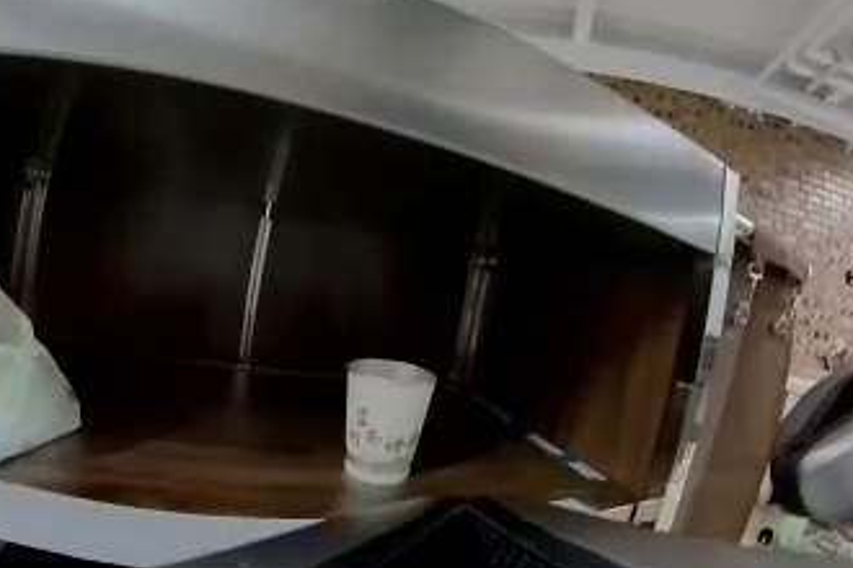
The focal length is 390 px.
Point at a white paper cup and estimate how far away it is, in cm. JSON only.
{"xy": [386, 422], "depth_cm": 27.9}
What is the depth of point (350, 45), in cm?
15.1
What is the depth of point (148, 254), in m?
0.47
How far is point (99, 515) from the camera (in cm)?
16.4
